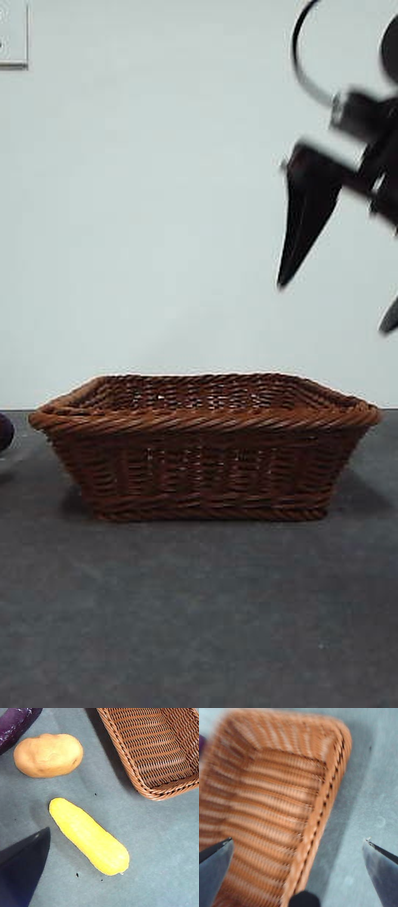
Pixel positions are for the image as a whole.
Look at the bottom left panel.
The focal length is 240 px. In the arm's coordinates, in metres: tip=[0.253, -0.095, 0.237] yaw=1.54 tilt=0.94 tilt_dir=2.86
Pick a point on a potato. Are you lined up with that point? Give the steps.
Potato: at (48, 754)
Going straight down, the gripper lands at: (77, 892)
Error right in the picture ~ -0.066 m
Error up in the picture ~ 0.161 m
Picture right, in the arm's axes = (cos(yaw), sin(yaw)) = (cos(1.54), sin(1.54)) = (0.031, 1.000)
Picture up, in the arm's axes = (-sin(yaw), cos(yaw)) = (-1.000, 0.031)
Move = error right * picture right + error up * picture up = -0.066 * (0.031, 1.000) + 0.161 * (-1.000, 0.031) = (-0.163, -0.061) m
Goal = tip + move = (0.253, -0.095) + (-0.163, -0.061) = (0.090, -0.156) m
Length of the move = sqrt((-0.163)**2 + (-0.061)**2) = 0.174 m
Lined up (within 0.02 m)? 0.174 >= 0.02, so no
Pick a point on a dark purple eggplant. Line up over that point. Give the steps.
Dark purple eggplant: at (6, 727)
Going straight down, the gripper lands at: (77, 892)
Error right in the picture ~ -0.129 m
Error up in the picture ~ 0.207 m
Picture right, in the arm's axes = (cos(yaw), sin(yaw)) = (cos(1.54), sin(1.54)) = (0.031, 1.000)
Picture up, in the arm's axes = (-sin(yaw), cos(yaw)) = (-1.000, 0.031)
Move = error right * picture right + error up * picture up = -0.129 * (0.031, 1.000) + 0.207 * (-1.000, 0.031) = (-0.211, -0.123) m
Goal = tip + move = (0.253, -0.095) + (-0.211, -0.123) = (0.042, -0.218) m
Length of the move = sqrt((-0.211)**2 + (-0.123)**2) = 0.244 m
Lined up before moving (within 0.02 m)? 0.244 >= 0.02, so no
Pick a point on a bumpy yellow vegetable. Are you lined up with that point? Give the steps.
Bumpy yellow vegetable: at (89, 835)
Going straight down, the gripper lands at: (77, 892)
Error right in the picture ~ 0.002 m
Error up in the picture ~ 0.061 m
Picture right, in the arm's axes = (cos(yaw), sin(yaw)) = (cos(1.54), sin(1.54)) = (0.031, 1.000)
Picture up, in the arm's axes = (-sin(yaw), cos(yaw)) = (-1.000, 0.031)
Move = error right * picture right + error up * picture up = 0.002 * (0.031, 1.000) + 0.061 * (-1.000, 0.031) = (-0.061, 0.004) m
Goal = tip + move = (0.253, -0.095) + (-0.061, 0.004) = (0.192, -0.091) m
Length of the move = sqrt((-0.061)**2 + 0.004**2) = 0.061 m
Lined up (within 0.02 m)? 0.061 >= 0.02, so no
